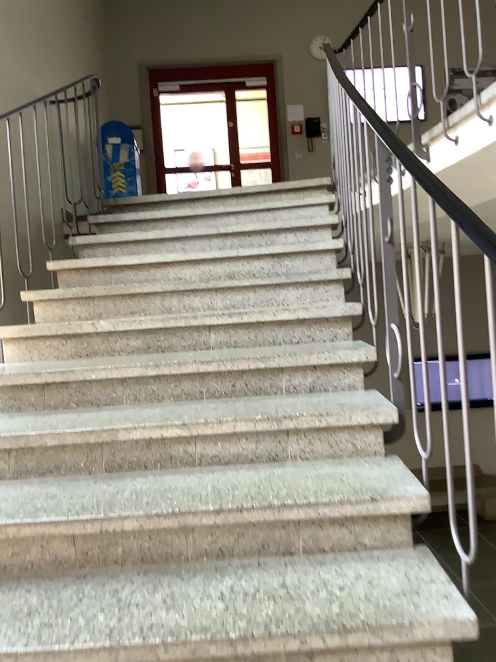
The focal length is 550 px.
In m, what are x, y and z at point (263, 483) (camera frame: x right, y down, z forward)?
(0.05, 0.46, 1.60)

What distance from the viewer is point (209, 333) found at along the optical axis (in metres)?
2.40

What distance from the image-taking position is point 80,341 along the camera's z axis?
2.37 meters

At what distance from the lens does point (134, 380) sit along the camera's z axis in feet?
6.95

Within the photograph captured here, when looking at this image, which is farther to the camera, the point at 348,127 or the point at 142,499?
the point at 348,127

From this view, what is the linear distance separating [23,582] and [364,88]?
3098 millimetres

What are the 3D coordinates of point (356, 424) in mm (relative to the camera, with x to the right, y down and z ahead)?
(347, 317, 1740)

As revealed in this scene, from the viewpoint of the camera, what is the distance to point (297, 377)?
211 cm

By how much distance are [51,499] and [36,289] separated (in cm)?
166

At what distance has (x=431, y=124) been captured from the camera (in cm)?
272

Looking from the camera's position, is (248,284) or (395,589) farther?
(248,284)

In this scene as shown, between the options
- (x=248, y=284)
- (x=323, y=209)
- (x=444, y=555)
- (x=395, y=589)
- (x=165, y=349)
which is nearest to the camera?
(x=395, y=589)

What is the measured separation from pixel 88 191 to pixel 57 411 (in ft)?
8.09

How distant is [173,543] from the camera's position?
1480 millimetres

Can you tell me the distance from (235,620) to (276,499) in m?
0.37

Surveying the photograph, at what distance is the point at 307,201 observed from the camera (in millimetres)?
3480

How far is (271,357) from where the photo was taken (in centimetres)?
221

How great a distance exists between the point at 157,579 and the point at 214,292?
1504mm

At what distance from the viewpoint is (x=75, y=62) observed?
491 centimetres

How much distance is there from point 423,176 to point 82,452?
1.35 metres

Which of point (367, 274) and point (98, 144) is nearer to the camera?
point (367, 274)

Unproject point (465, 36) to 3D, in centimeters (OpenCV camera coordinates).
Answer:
(96, -126, 241)

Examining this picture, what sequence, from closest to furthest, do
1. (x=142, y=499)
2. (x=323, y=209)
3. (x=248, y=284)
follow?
(x=142, y=499) < (x=248, y=284) < (x=323, y=209)
